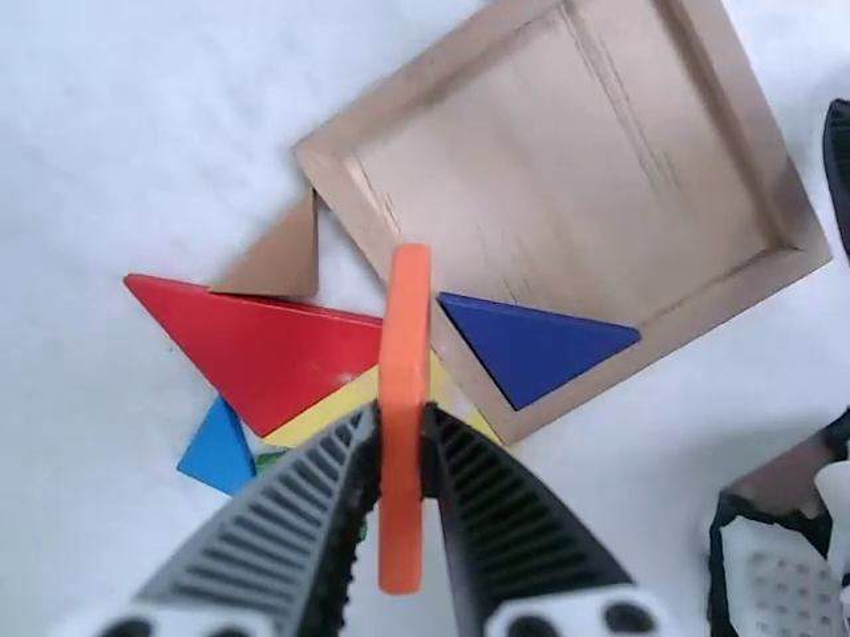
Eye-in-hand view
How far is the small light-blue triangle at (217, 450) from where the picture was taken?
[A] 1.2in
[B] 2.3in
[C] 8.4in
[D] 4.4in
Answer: [C] 8.4in
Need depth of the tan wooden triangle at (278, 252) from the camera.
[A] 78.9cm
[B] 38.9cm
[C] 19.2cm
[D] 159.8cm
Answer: [C] 19.2cm
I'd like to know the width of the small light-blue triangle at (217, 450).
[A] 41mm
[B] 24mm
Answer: [B] 24mm
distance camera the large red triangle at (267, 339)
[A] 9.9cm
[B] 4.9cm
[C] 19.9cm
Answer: [C] 19.9cm
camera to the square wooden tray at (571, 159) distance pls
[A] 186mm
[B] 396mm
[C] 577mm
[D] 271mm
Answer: [A] 186mm
